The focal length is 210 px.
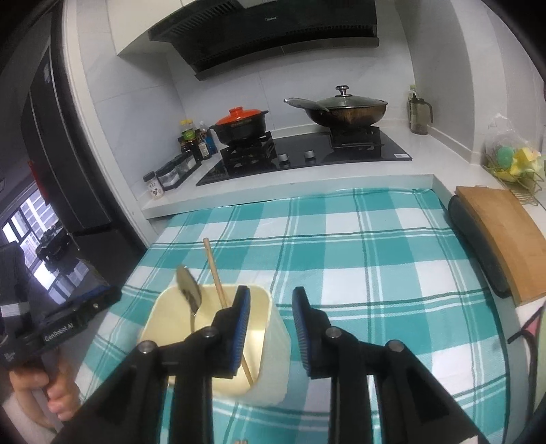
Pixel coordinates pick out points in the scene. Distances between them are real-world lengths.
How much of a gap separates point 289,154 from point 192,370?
747 mm

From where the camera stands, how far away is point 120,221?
713mm

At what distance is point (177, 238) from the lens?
1.938 ft

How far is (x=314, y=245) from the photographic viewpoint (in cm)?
42.6

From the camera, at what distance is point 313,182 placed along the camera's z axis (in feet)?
1.76

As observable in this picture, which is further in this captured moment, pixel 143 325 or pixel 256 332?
pixel 143 325

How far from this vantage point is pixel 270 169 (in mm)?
646

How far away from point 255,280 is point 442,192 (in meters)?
0.50

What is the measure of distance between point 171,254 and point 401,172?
0.67 metres

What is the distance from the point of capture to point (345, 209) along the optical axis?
0.49 m

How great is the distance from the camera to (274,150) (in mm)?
808

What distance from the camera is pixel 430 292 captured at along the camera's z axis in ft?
0.86

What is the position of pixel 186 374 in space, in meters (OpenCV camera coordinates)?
(-0.029, 0.048, 0.058)

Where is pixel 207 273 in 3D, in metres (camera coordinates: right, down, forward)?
(-0.136, 0.082, 0.443)

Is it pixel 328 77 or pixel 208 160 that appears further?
pixel 208 160

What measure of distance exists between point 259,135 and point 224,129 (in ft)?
0.47

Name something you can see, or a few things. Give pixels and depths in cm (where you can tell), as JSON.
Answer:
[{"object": "thin wooden chopstick", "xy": [214, 270]}, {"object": "black gas hob", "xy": [307, 156], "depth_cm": 63.0}, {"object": "wooden chopping board", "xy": [501, 236]}, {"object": "orange lid", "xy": [238, 115], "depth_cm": 70.0}, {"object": "lidded wok", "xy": [348, 109], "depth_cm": 52.5}]

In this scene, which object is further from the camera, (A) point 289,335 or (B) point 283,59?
(B) point 283,59
